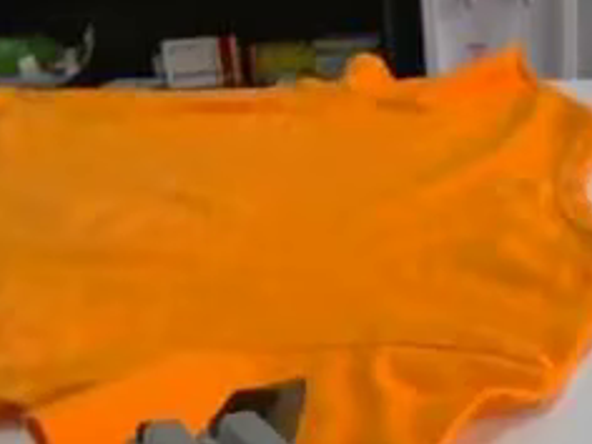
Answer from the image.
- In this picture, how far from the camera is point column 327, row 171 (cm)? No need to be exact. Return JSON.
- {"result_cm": 53}
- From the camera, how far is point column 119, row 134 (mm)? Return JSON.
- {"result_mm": 655}
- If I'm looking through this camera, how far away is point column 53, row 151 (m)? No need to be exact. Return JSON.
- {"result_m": 0.63}
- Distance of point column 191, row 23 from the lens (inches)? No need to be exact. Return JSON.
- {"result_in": 82}
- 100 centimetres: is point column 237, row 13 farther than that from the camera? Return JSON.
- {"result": true}
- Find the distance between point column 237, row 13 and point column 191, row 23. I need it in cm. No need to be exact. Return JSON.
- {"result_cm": 12}
